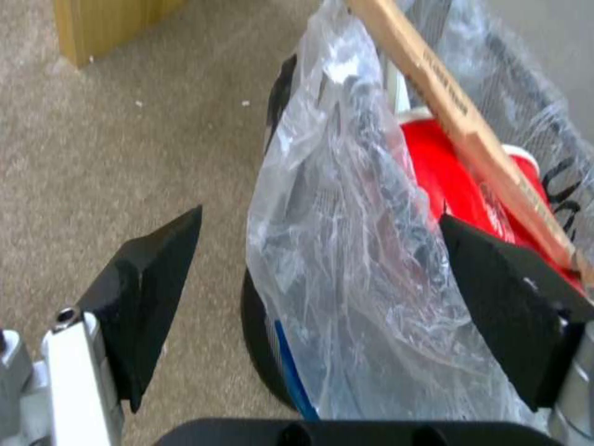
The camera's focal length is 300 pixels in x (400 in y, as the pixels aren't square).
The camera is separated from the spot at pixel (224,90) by 47.7cm.
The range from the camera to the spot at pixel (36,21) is 37.6cm.
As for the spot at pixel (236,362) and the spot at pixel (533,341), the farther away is the spot at pixel (236,362).
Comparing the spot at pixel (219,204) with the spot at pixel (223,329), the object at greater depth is the spot at pixel (219,204).
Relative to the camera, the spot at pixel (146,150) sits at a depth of 37.9cm.
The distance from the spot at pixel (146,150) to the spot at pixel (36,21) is 18.2cm.
